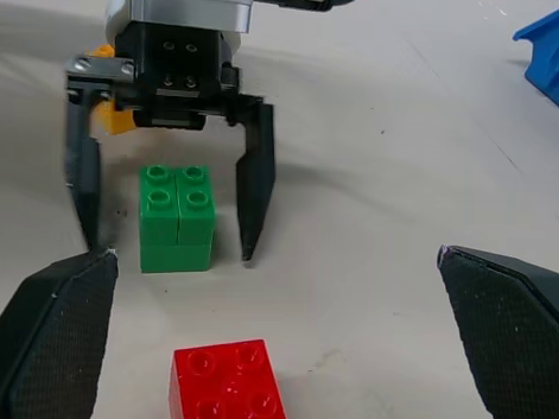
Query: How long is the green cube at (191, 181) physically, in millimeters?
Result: 35 millimetres
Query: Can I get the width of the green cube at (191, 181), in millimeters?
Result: 15 millimetres
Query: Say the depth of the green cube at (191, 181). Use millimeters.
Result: 205 millimetres
